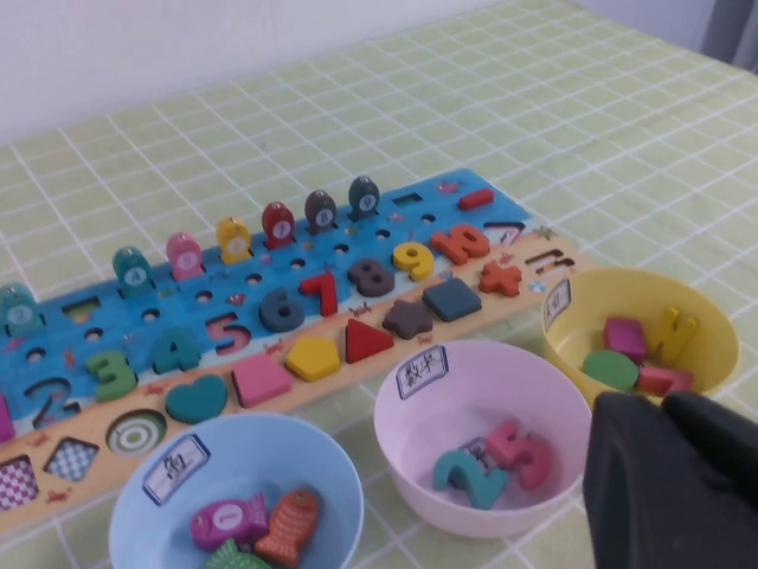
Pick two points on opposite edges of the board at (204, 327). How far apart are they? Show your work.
True size ~ 41.3 cm
Endpoints: (6, 409), (512, 201)
Size in pixels = sqrt((512 - 6)**2 + (409 - 201)**2) = 547 px
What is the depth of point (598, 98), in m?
0.779
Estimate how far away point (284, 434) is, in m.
0.391
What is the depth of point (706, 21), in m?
1.382
